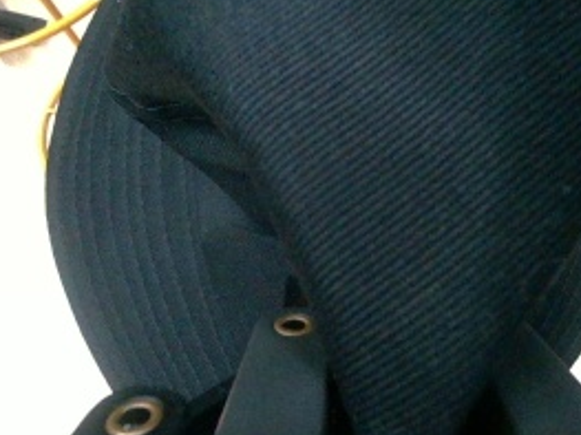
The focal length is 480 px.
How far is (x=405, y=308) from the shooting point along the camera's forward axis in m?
0.059

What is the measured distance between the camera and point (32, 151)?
0.407 metres

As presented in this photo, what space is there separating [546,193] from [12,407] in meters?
0.385

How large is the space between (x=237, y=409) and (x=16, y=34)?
0.453 meters

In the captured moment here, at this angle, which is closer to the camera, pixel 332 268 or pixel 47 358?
pixel 332 268

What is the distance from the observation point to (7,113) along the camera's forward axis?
16.65 inches

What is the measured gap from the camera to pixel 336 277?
2.44 inches

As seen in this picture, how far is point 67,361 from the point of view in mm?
346

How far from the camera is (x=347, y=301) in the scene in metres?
0.062

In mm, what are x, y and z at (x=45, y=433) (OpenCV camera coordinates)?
(-167, 148, 330)

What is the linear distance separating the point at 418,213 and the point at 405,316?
0.043 feet

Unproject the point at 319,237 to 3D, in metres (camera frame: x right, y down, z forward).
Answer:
(0.004, 0.003, 0.063)

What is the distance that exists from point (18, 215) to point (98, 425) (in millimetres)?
379

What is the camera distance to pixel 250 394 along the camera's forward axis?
0.065 meters

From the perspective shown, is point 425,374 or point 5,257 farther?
point 5,257

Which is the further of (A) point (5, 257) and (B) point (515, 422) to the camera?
(A) point (5, 257)

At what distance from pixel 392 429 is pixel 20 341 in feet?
1.195

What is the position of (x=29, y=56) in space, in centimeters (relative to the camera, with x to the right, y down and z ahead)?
(-23.1, -14.3, 44.1)

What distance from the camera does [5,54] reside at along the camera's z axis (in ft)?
1.460

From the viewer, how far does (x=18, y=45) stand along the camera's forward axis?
0.410m

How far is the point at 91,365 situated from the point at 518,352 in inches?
13.12
